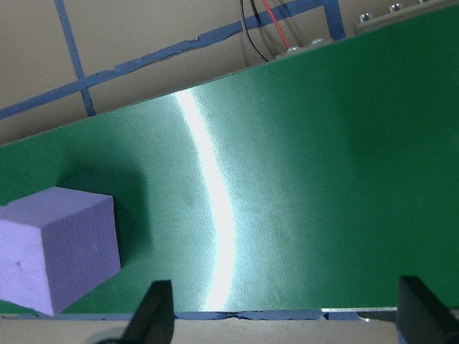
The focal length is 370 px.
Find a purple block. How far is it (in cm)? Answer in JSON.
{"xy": [55, 248], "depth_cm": 23.3}
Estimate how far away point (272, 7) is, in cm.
26.8
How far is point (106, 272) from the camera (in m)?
0.267
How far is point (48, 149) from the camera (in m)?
0.283
